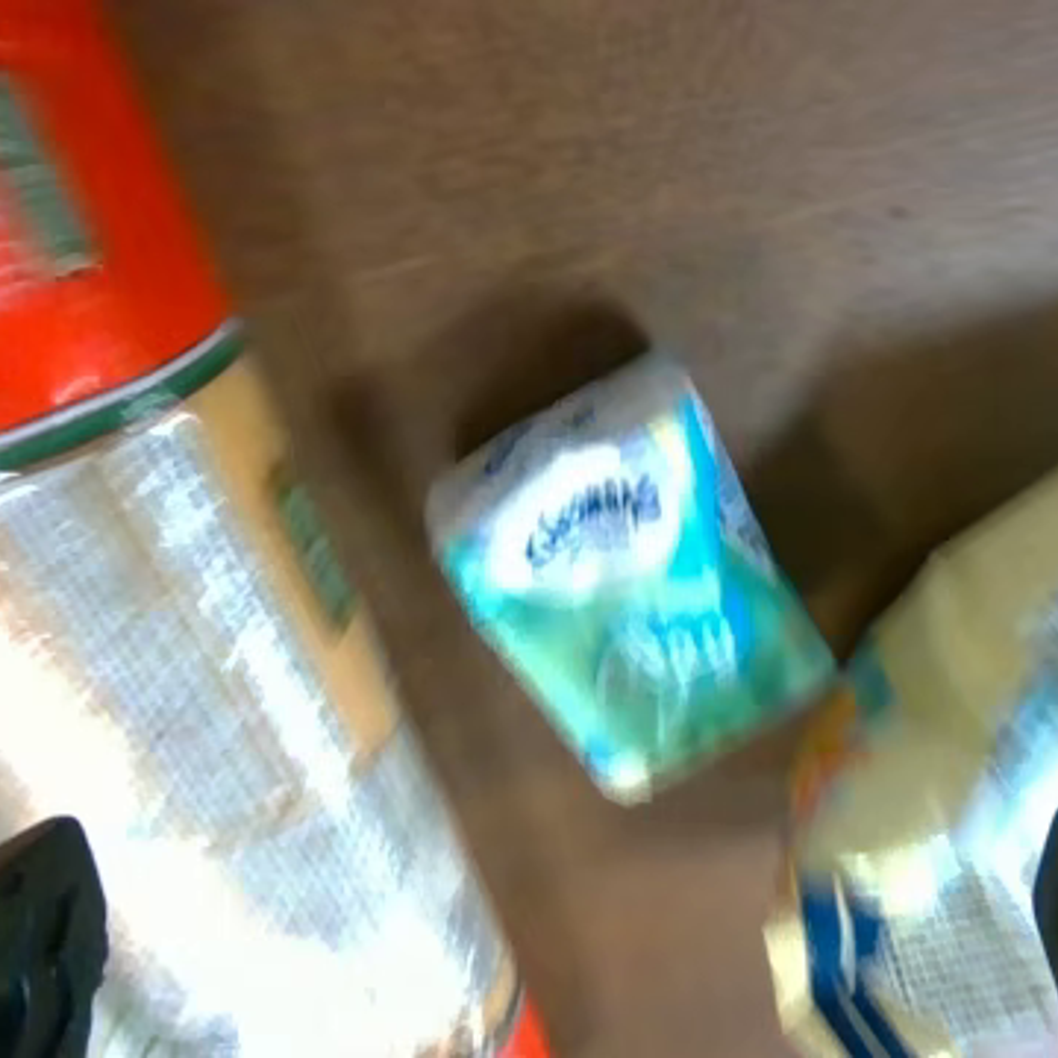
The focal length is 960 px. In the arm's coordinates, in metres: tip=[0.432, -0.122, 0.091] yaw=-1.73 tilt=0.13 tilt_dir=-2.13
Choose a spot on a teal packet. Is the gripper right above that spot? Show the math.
Teal packet: at (595, 533)
Spot straight below the gripper: (516, 509)
Error right in the picture ≈ 0.014 m
Error up in the picture ≈ -0.005 m
Picture right, in the arm's axes = (cos(yaw), sin(yaw)) = (cos(-1.73), sin(-1.73)) = (-0.159, -0.987)
Picture up, in the arm's axes = (-sin(yaw), cos(yaw)) = (0.987, -0.159)
Move = error right * picture right + error up * picture up = 0.014 * (-0.159, -0.987) + (-0.005) * (0.987, -0.159) = (-0.007, -0.013) m
Target = tip + move = (0.432, -0.122) + (-0.007, -0.013) = (0.425, -0.135) m
Distance to move = sqrt((-0.007)^2 + (-0.013)^2) = 0.015 m
Lined up (within 0.02 m)? 0.015 < 0.02, so yes
